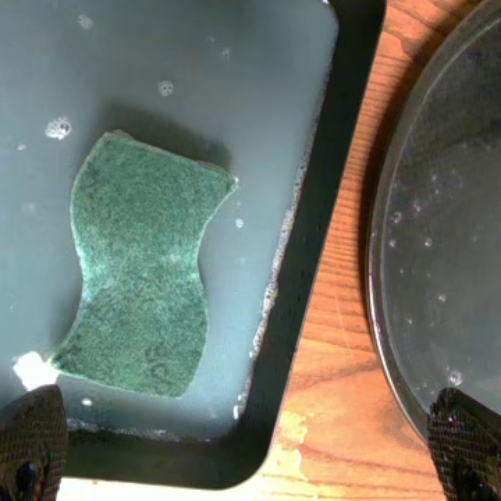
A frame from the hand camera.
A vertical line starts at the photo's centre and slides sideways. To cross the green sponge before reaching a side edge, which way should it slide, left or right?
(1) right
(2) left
(2)
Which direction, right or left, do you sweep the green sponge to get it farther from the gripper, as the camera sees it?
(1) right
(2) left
(2)
